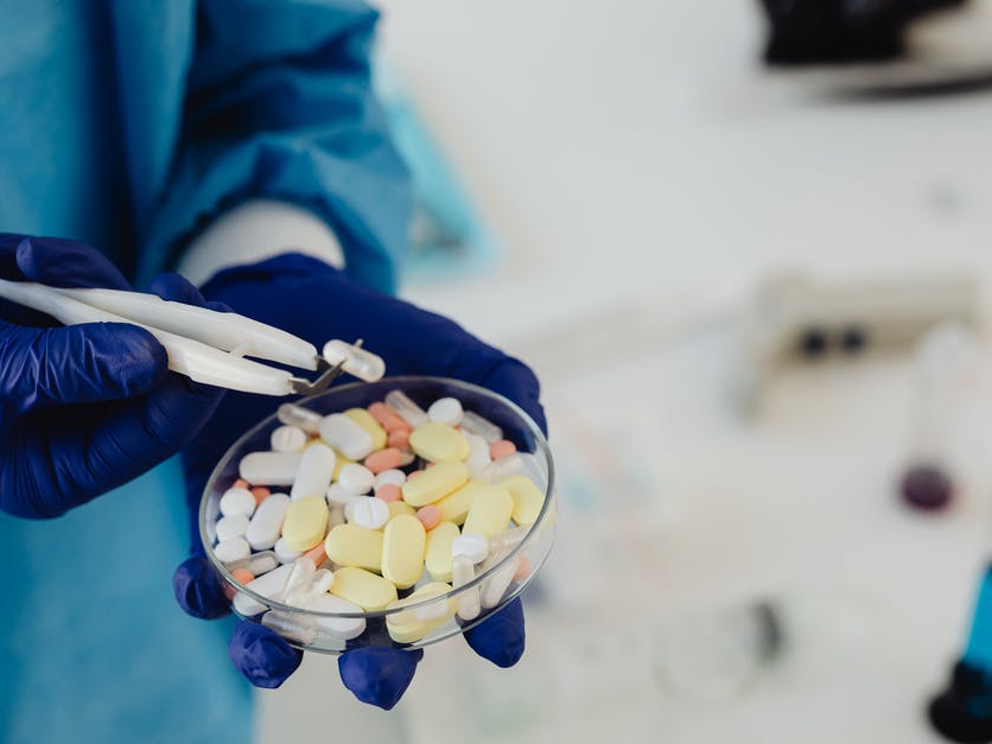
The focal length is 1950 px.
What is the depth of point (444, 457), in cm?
51.0
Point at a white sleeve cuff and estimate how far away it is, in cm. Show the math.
Pixel: (259, 239)
Opposite edges: (180, 256), (331, 229)
Apparent span = sqrt((331 - 180)^2 + (256 - 229)^2) = 153 px
Physical span ≈ 4.7 cm
Depth = focal length * physical span / apparent span = 1950 * 4.7 / 153 = 59.9 cm
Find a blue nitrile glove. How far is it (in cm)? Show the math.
Pixel: (405, 353)
Opposite edges: (341, 678), (344, 280)
Apparent span = sqrt((344 - 341)^2 + (678 - 280)^2) = 398 px
Physical span ≈ 11.0 cm
Depth = focal length * physical span / apparent span = 1950 * 11.0 / 398 = 53.9 cm
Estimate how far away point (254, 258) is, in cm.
58.9
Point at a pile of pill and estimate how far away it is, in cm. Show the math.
Pixel: (377, 519)
Opposite edges: (215, 547), (540, 490)
Apparent span = sqrt((540 - 215)^2 + (547 - 490)^2) = 330 px
Physical span ≈ 8.5 cm
Depth = focal length * physical span / apparent span = 1950 * 8.5 / 330 = 50.2 cm
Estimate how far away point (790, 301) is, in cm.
79.2
